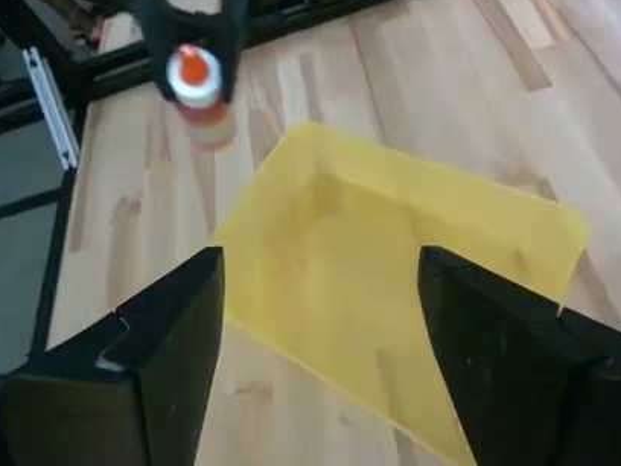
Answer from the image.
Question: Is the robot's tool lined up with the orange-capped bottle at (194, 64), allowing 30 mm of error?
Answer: no

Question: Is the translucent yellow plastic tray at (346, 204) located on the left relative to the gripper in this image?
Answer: no

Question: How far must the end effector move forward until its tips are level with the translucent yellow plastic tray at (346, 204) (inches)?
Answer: About 13.4 in, forward only.

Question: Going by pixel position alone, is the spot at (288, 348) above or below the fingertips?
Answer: The spot at (288, 348) appears below the fingertips in the photo.

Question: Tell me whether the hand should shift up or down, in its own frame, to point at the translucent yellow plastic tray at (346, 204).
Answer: Go down.

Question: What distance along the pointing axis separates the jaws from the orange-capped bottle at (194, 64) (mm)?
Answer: Approx. 162 mm.

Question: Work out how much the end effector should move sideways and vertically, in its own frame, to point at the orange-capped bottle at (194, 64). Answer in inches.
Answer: Go 2.2 in left and 1.0 in up.

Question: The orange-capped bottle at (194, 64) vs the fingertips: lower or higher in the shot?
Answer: The orange-capped bottle at (194, 64) is higher in the shot.

